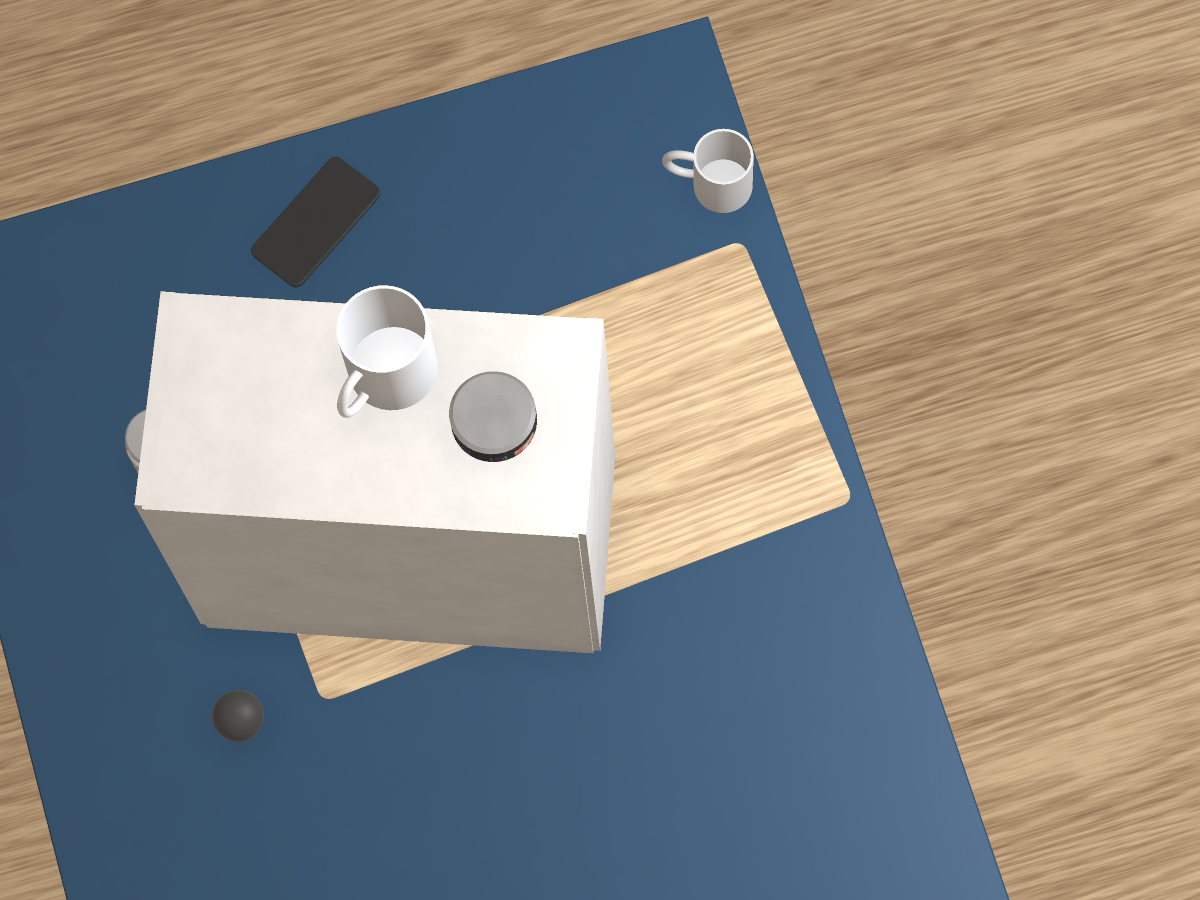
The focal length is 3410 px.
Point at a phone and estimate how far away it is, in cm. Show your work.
Position in the image: (315, 222)
Edges: (272, 270), (359, 172)
Apparent span = sqrt((359 - 272)^2 + (270 - 172)^2) = 131 px
True span: about 15.3 cm
Depth = focal length * true span / apparent span = 3410 * 15.3 / 131 = 398.3 cm
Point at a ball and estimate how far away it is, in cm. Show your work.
Position in the image: (237, 716)
Edges: (212, 716), (263, 716)
Apparent span = 263 - 212 = 51 px
True span: about 5.5 cm
Depth = focal length * true span / apparent span = 3410 * 5.5 / 51 = 367.7 cm
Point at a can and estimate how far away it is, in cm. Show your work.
Position in the image: (493, 416)
Edges: (493, 371), (493, 461)
Apparent span = 461 - 371 = 90 px
True span: about 9.0 cm
Depth = focal length * true span / apparent span = 3410 * 9.0 / 90 = 341.0 cm
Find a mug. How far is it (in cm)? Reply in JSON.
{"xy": [385, 350], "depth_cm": 338.5}
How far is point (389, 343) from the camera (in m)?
3.387
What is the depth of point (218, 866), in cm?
370.7
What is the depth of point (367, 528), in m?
3.352
